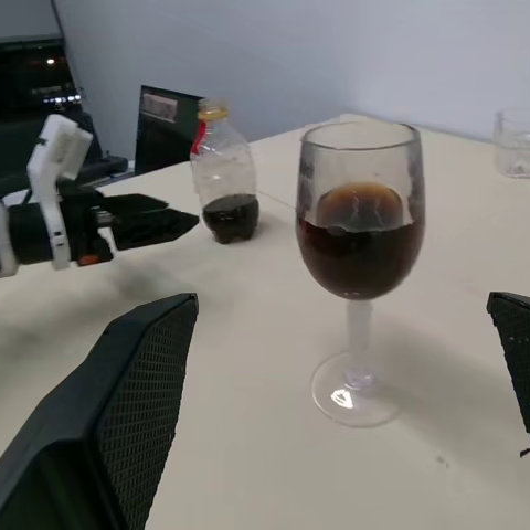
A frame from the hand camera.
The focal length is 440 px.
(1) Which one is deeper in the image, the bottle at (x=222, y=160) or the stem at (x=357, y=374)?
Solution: The bottle.
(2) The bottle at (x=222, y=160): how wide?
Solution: Around 6.5 centimeters.
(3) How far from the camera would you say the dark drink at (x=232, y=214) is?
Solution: Around 47.3 centimeters.
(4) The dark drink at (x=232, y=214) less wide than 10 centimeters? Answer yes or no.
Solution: Yes.
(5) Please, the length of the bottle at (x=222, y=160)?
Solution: Around 15.0 centimeters.
